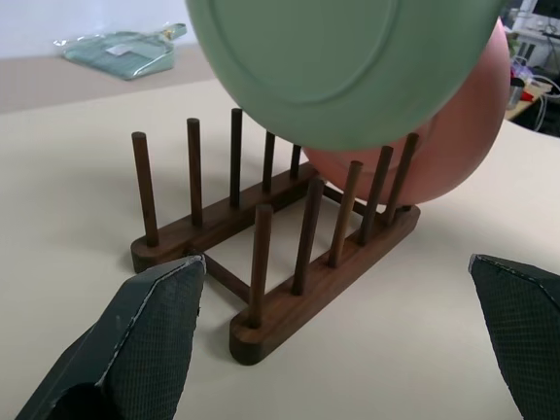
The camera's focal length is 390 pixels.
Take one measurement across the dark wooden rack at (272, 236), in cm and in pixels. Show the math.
True size: about 20.1 cm
Opposite edges: (143, 236), (403, 238)
Apparent size = sqrt((403 - 143)^2 + (238 - 236)^2) = 260 px
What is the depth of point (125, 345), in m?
0.061
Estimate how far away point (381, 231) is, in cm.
30.4
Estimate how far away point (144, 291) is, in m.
0.072
